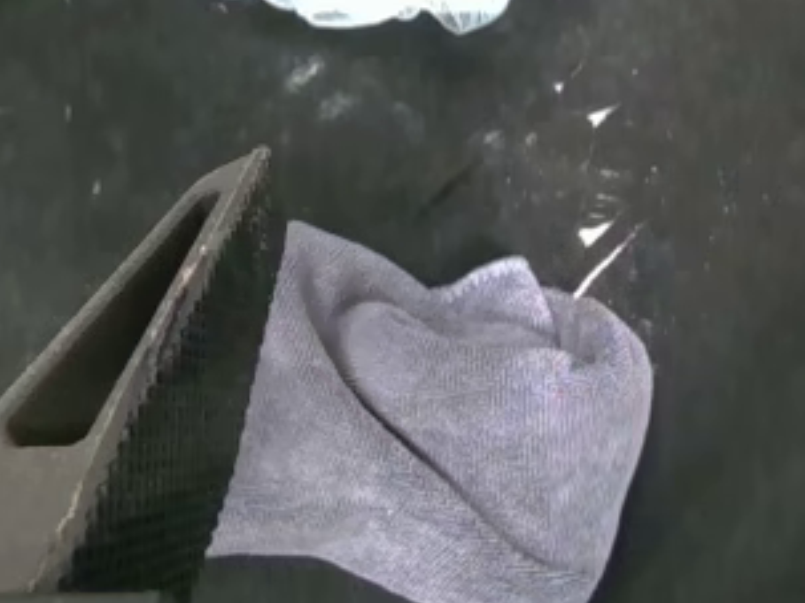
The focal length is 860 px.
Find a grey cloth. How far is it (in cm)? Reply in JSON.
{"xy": [442, 426], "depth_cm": 21.8}
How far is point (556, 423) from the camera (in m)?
0.23
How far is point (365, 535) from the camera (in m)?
0.22
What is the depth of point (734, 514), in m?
0.28
